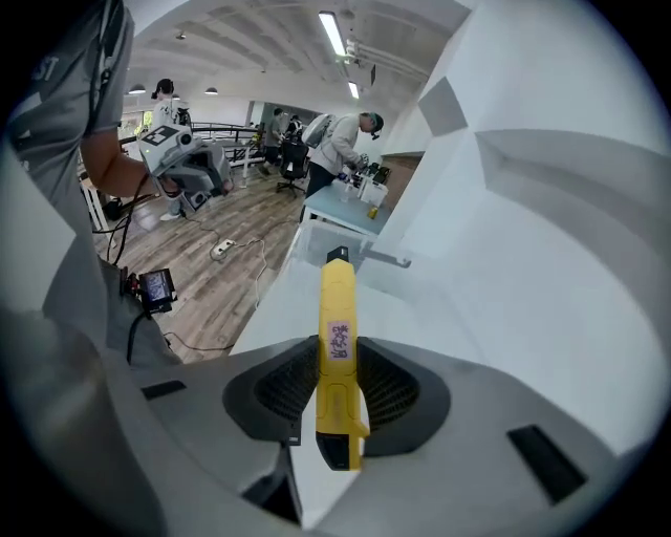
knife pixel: x=337, y=345
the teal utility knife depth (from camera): Can't see any teal utility knife
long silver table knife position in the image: Long silver table knife not found
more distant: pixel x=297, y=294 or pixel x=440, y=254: Pixel x=440, y=254
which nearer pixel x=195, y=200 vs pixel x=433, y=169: Pixel x=195, y=200
